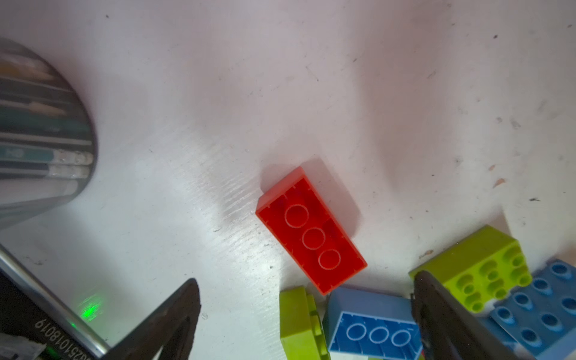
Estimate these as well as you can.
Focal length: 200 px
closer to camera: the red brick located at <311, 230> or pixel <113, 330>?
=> the red brick located at <311, 230>
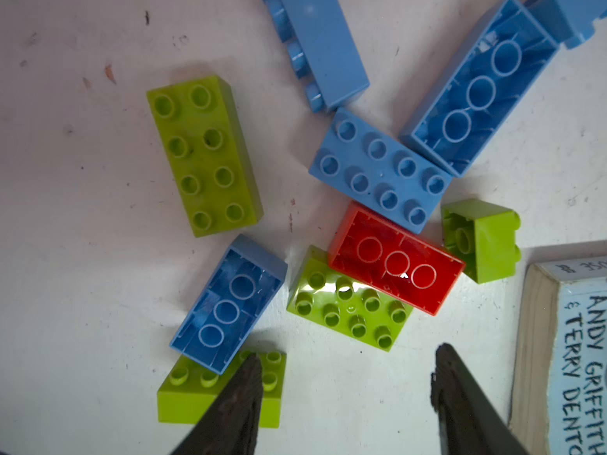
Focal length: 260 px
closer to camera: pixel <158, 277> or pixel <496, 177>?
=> pixel <496, 177>
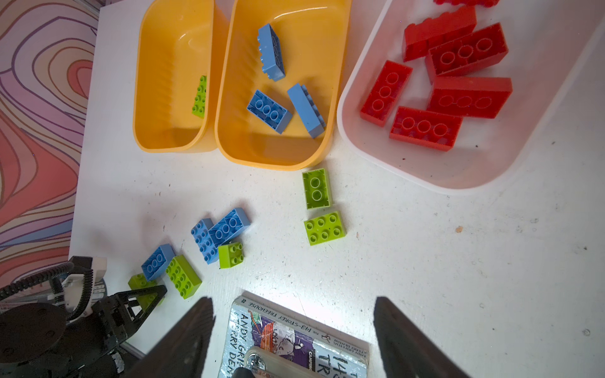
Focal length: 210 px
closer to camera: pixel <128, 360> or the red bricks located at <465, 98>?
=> the red bricks located at <465, 98>
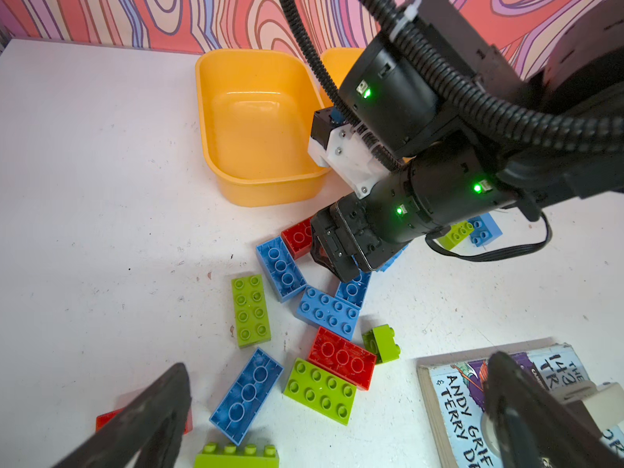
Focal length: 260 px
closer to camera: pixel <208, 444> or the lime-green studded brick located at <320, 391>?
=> pixel <208, 444>
